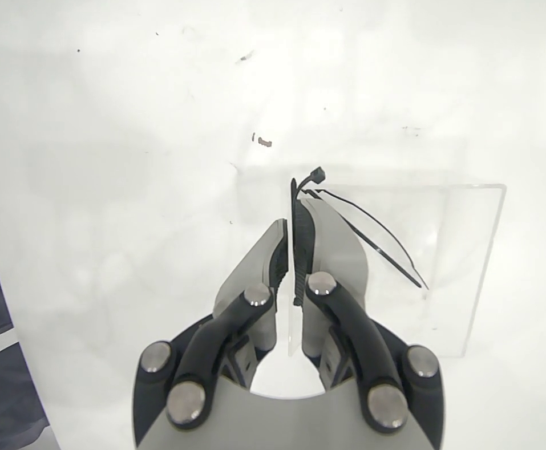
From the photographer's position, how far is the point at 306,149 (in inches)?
5.65

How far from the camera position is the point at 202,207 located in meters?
0.161

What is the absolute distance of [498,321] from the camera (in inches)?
6.45

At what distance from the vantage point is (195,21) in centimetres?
12.9

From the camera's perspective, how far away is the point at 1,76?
143 millimetres

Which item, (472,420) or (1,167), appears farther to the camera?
(472,420)

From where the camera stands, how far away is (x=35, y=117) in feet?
0.495

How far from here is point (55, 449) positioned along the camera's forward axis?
138.2 centimetres

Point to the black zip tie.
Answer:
[314, 177]

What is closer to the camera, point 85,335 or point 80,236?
point 80,236

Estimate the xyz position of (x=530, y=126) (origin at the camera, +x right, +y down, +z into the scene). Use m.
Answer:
(0.129, -0.049, 0.127)

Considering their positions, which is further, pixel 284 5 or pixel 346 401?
pixel 284 5

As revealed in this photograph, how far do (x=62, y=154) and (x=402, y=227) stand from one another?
0.202 meters

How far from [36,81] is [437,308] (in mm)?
268

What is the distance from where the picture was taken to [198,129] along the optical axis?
0.481 ft

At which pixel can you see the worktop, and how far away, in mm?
(136,89), 142 mm

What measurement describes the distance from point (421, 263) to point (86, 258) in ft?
0.696

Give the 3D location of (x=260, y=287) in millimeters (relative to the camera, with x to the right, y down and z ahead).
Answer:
(-3, 20, 89)

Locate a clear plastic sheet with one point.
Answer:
[472, 272]

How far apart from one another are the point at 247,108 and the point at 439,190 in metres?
0.110
